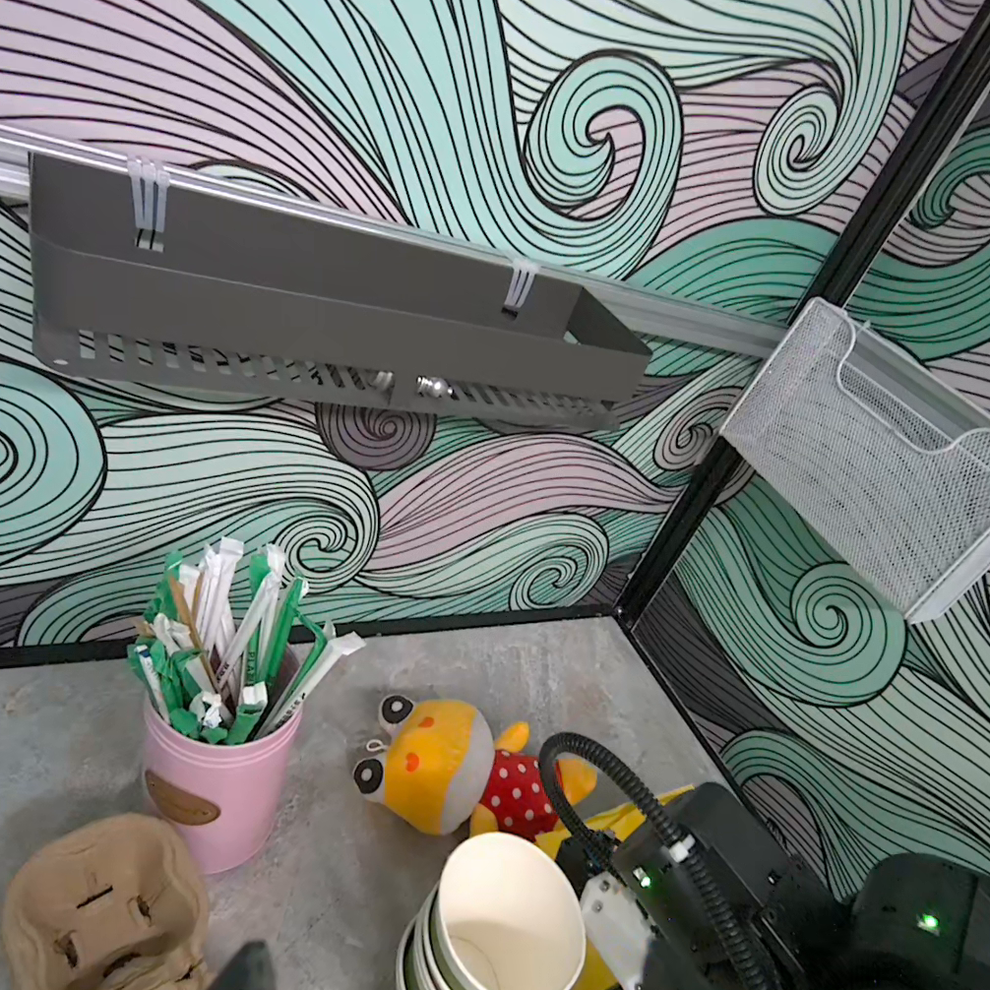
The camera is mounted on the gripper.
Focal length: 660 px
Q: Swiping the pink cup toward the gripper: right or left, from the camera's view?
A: right
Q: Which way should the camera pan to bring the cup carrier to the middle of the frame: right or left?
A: left
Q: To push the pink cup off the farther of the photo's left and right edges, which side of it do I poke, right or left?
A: left
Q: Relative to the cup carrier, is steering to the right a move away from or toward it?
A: away from
